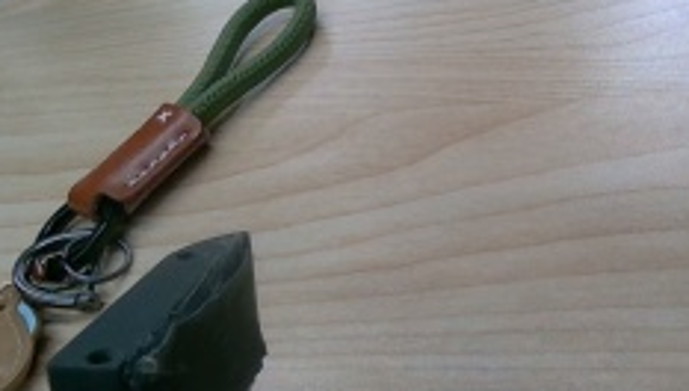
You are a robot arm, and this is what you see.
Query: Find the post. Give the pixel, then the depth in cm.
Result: Not in frame
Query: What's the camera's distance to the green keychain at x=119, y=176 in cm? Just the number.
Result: 18.4
